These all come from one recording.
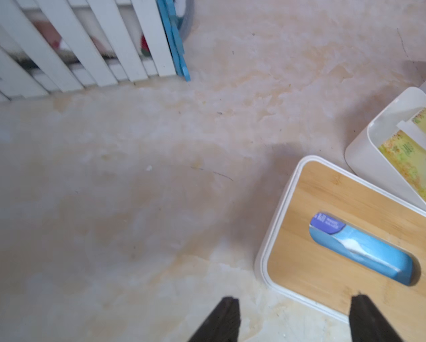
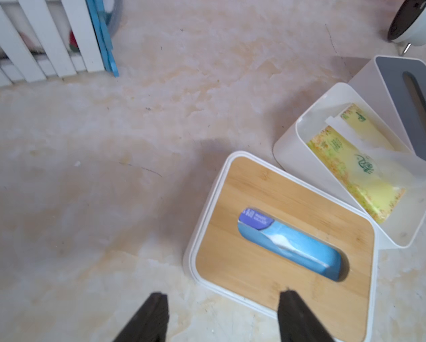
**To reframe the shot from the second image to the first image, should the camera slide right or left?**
left

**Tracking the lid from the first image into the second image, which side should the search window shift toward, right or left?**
left

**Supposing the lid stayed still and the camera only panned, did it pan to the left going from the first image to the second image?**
no

